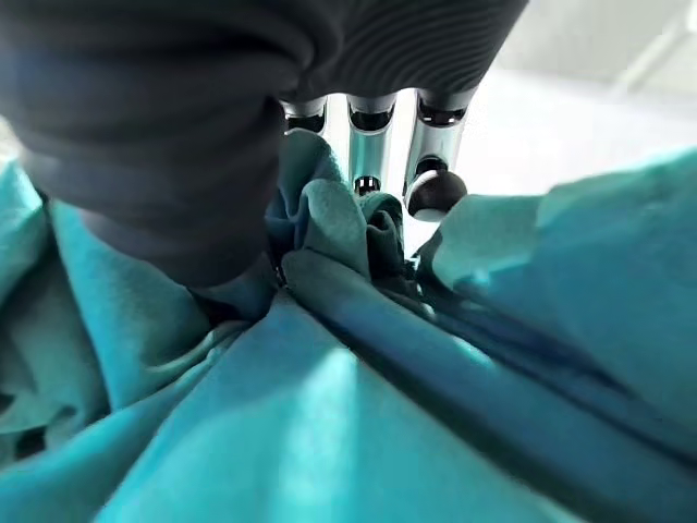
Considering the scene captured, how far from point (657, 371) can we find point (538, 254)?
1.69 inches

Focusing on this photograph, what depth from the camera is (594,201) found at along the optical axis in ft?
0.33

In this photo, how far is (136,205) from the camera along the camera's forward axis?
6.2cm

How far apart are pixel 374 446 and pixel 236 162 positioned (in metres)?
0.08

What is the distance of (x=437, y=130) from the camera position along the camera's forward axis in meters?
0.13

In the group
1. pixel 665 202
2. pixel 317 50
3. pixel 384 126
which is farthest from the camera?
pixel 384 126

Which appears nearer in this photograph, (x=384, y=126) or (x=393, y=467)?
(x=393, y=467)

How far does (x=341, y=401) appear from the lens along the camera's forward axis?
0.313 ft

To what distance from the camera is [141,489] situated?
6.9 centimetres

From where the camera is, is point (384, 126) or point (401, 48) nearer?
point (401, 48)

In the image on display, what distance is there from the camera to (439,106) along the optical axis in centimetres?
11.4

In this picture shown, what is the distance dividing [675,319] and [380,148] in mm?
102

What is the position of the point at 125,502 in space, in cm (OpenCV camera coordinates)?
(-4.0, 4.4, 6.7)

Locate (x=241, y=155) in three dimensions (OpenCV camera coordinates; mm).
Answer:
(-16, -22, 61)

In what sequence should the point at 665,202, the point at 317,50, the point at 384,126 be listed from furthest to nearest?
the point at 384,126 > the point at 665,202 > the point at 317,50

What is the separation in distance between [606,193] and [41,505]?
17.4 centimetres

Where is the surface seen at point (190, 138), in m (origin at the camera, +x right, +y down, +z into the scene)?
(-0.022, -0.022, 0.054)

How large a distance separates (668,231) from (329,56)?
0.312ft

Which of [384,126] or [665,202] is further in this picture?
[384,126]

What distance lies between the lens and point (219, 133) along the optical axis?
2.21 inches

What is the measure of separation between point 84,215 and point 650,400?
157mm

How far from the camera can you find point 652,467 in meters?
0.09

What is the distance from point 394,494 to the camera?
8.5 centimetres
